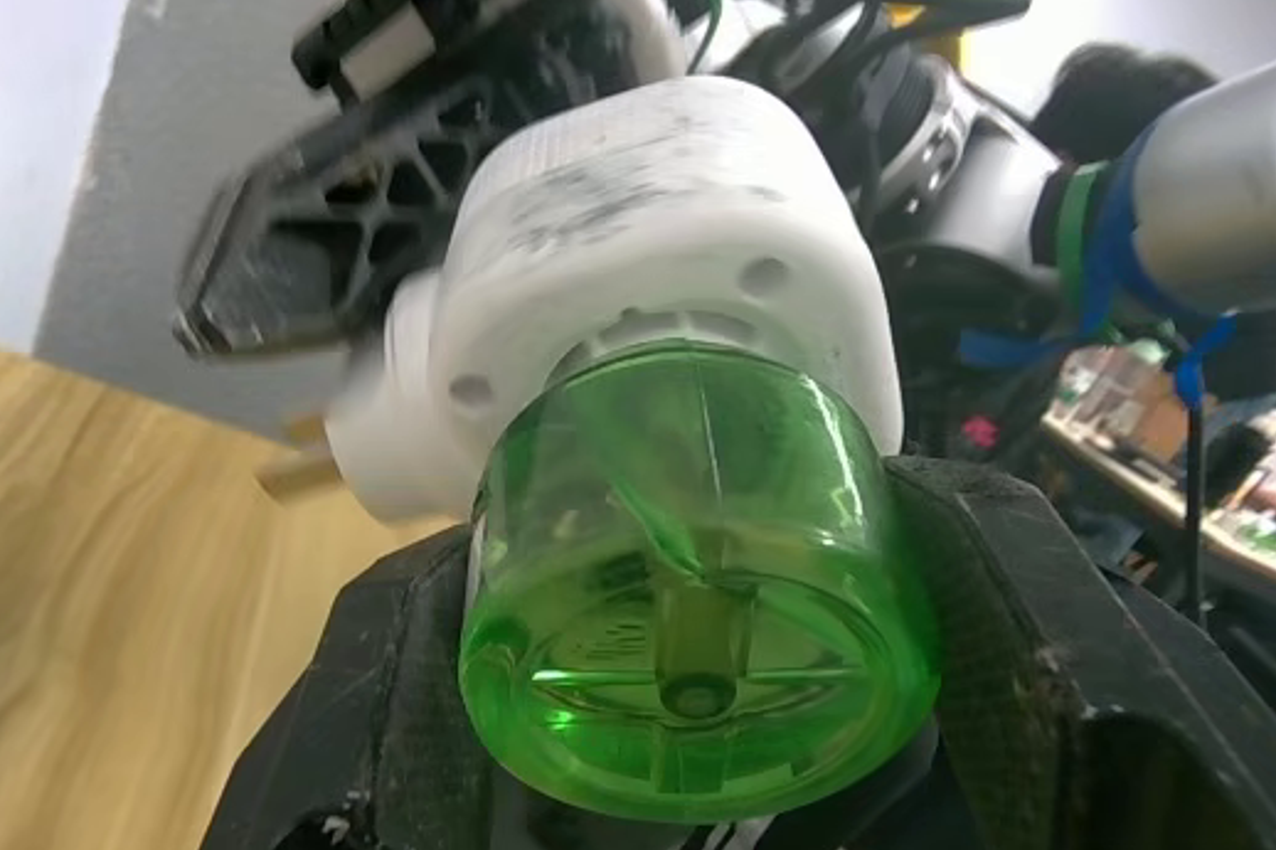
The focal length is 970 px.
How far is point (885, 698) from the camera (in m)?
0.085
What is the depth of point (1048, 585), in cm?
7.0
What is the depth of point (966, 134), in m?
0.319
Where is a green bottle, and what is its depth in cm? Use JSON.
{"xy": [700, 624], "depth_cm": 8.1}
